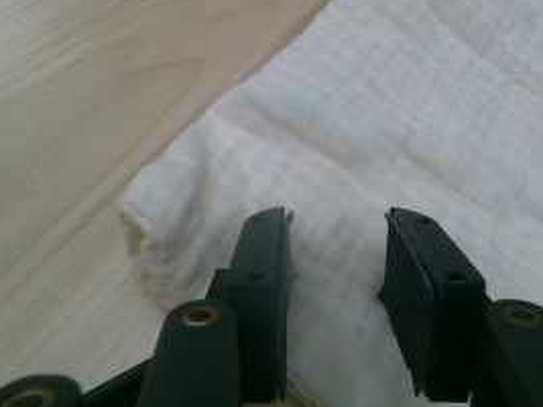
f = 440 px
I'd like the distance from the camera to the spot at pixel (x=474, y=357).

0.072 meters.

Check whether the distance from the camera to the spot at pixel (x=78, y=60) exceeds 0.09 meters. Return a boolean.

True

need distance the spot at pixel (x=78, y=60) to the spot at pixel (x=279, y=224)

0.092 meters.

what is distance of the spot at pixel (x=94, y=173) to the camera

0.120 meters.

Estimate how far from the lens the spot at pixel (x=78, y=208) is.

0.115 meters.

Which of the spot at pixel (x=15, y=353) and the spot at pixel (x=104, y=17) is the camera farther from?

The spot at pixel (x=104, y=17).

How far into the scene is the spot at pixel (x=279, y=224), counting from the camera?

0.088 meters.

